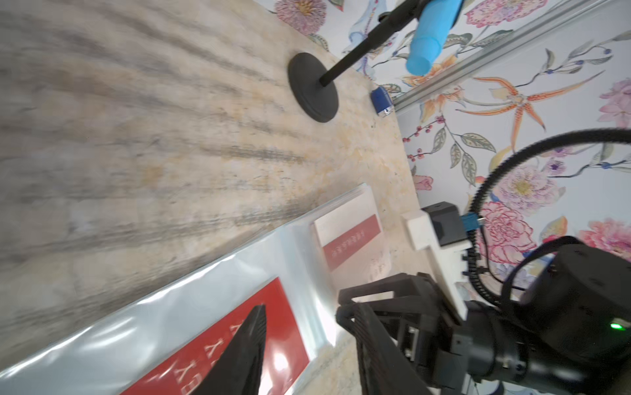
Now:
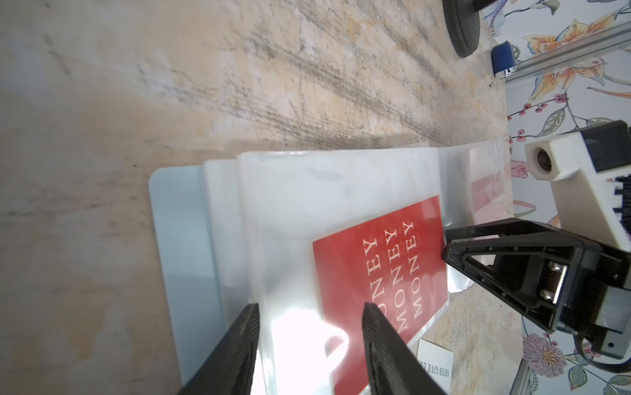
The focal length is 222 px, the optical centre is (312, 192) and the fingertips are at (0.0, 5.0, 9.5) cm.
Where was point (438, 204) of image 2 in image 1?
[280, 283]
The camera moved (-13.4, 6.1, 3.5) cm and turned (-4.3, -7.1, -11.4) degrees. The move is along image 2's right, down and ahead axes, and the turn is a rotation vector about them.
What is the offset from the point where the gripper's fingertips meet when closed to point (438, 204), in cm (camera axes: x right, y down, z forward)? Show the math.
Same point in image 1: (280, 283)
Lens distortion: small
With the camera's turn undone = (280, 283) rotated by (4.3, 7.1, 11.4) degrees = (293, 258)
Parallax in x = 293 - 438 = -145 px
Pixels from centre = 293 - 312 = -19 px
Depth = (focal length * move right - pixels from centre * move ahead) / parallax = (222 * (-13.4) - (-19) * 3.5) / (-145) = (-2974.8 - (-66.5)) / (-145) = -2908.3 / (-145) = 20.1 cm
Right of the camera = (x - centre x) * depth / focal length = (438 - 312) * 20.1 / 222 = 11.4 cm
Down from the camera = (y - centre y) * depth / focal length = (204 - 192) * 20.1 / 222 = 1.1 cm
Offset = (right, down, depth) - fingertips = (11.4, 1.1, 20.1) - (0.0, 5.0, 9.5) = (11.4, -3.9, 10.6) cm
Between the fingers? no
